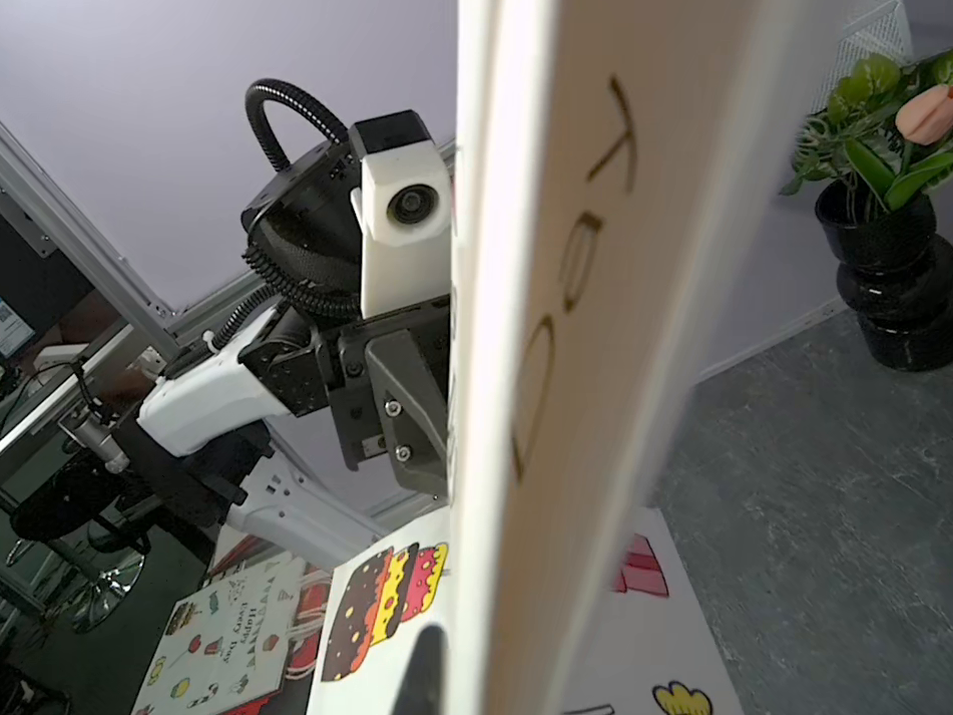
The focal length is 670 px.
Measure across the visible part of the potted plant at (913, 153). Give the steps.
Real span ~ 24.0 cm
Opposite edges: (857, 315), (949, 50)
Span in pixels = sqrt((949 - 857)**2 + (315 - 50)**2) = 281 px
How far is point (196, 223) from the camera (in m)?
0.806
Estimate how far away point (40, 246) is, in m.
0.900
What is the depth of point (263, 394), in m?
0.427
